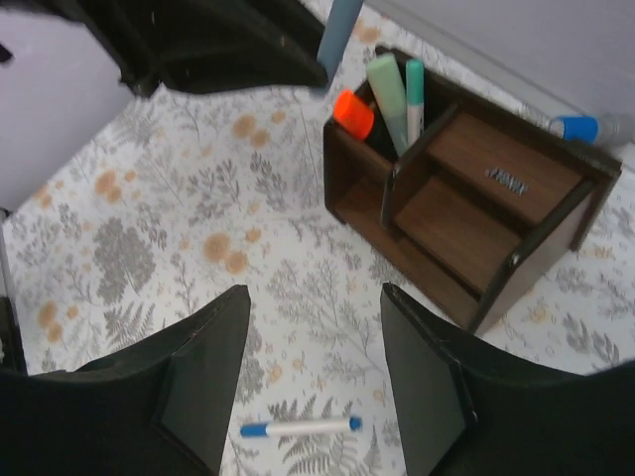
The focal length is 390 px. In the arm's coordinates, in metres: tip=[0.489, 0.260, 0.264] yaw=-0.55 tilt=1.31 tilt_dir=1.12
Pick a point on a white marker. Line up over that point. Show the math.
White marker: pixel (333, 425)
Going straight down, the gripper lands at: (415, 364)
Error right in the picture ≈ -0.078 m
Error up in the picture ≈ -0.051 m
Picture right, in the arm's axes = (cos(yaw), sin(yaw)) = (cos(-0.55), sin(-0.55)) = (0.853, -0.523)
Picture up, in the arm's axes = (-sin(yaw), cos(yaw)) = (0.523, 0.853)
Move = error right · picture right + error up · picture up = -0.078 · (0.853, -0.523) + (-0.051) · (0.523, 0.853) = (-0.093, -0.003) m
New position = tip + move = (0.489, 0.260) + (-0.093, -0.003) = (0.396, 0.257) m
Distance to move = √((-0.093)² + (-0.003)²) = 0.093 m
Lined up already (within 0.02 m)? 0.093 ≥ 0.02, so no
